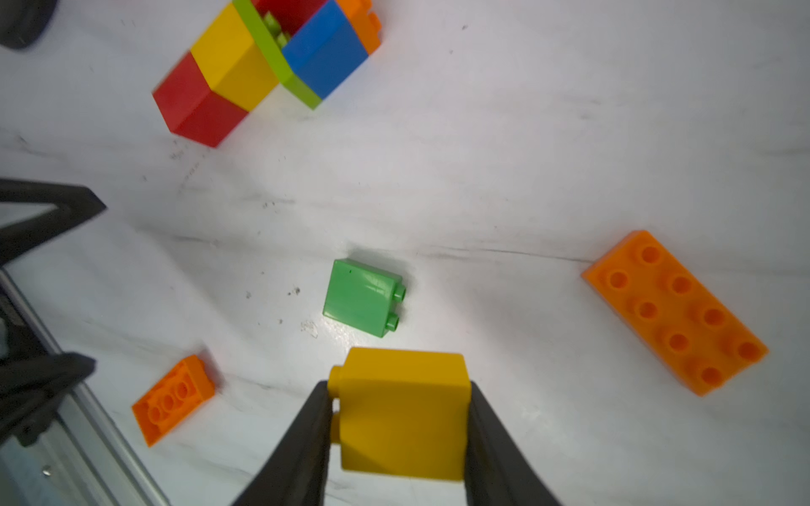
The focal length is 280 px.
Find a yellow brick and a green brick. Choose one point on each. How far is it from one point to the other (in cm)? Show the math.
Yellow brick: at (226, 53), depth ≈ 16.3 cm
Green brick: at (364, 292), depth ≈ 15.9 cm
Difference across the image ≈ 15.0 cm
Depth difference = 16.3 - 15.9 = 0.4 cm
Distance = √(difference across the image² + depth difference²) = √(15.0² + 0.4²) = 15.0 cm
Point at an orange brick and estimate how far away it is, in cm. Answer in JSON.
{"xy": [687, 327], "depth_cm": 12.4}
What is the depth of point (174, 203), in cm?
21.6
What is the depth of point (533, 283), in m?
0.15
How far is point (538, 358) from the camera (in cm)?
14.8
